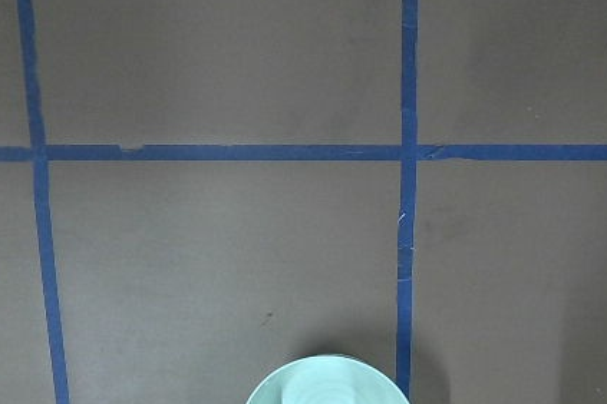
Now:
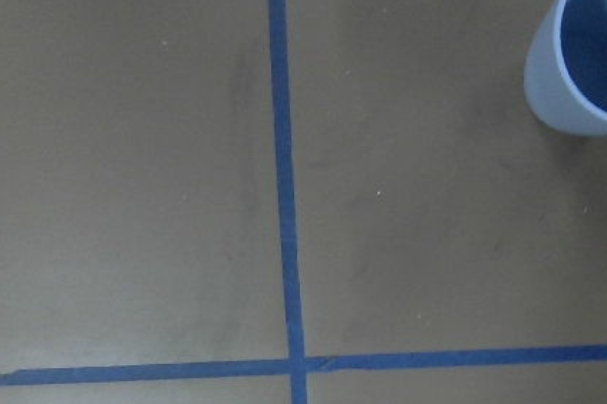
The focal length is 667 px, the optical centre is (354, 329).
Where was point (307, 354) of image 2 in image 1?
[419, 142]
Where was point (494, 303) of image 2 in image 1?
[601, 98]
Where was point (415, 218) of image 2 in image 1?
[534, 8]
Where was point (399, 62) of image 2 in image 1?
out of view
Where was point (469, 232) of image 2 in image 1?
[585, 25]
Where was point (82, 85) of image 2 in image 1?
out of view
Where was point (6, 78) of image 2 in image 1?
out of view
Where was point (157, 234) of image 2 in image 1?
[284, 13]
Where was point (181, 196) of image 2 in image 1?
out of view
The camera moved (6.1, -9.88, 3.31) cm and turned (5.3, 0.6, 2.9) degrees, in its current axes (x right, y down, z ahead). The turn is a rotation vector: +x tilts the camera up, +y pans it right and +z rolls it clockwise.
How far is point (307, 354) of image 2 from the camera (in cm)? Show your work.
In image 1: (419, 142)
Lens distortion: small
With the camera's turn undone = (419, 142) rotated by (-5.3, -0.6, -2.9) degrees = (403, 204)
Disparity in y = 204 − 354 = -150 px
Pixels from centre = 204 − 329 = -125 px
Depth = (focal length × move down − pixels from centre × move ahead) / disparity = (667 × (-9.88) − (-125) × 3.31) / (-150) = (-6589.96 − (-413.75)) / (-150) = -6176.21 / (-150) = 41.2 cm
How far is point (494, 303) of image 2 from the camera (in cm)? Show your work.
In image 1: (601, 98)
Lens distortion: small
With the camera's turn undone = (601, 98) rotated by (-5.3, -0.6, -2.9) degrees = (576, 154)
Disparity in y = 154 − 303 = -149 px
Pixels from centre = 154 − 329 = -175 px
Depth = (focal length × move down − pixels from centre × move ahead) / disparity = (667 × (-9.88) − (-175) × 3.31) / (-149) = (-6589.96 − (-579.25)) / (-149) = -6010.71 / (-149) = 40.3 cm
